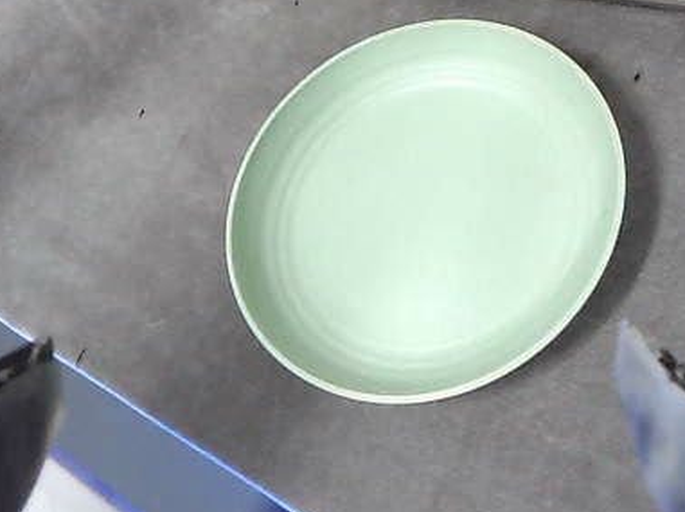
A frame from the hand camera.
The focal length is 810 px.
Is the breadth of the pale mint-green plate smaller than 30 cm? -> yes
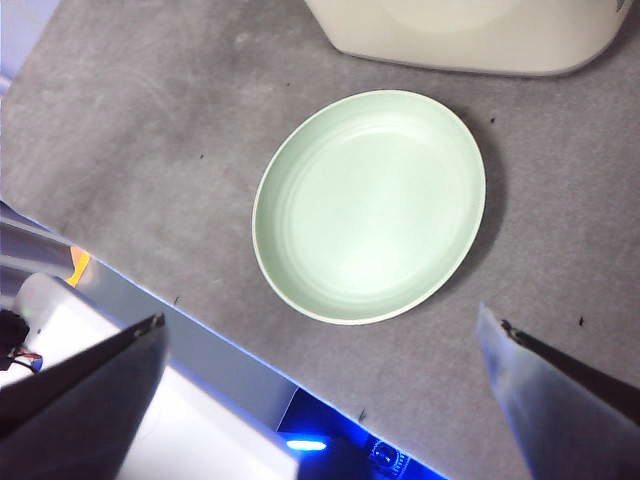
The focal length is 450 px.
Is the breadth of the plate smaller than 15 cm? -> no
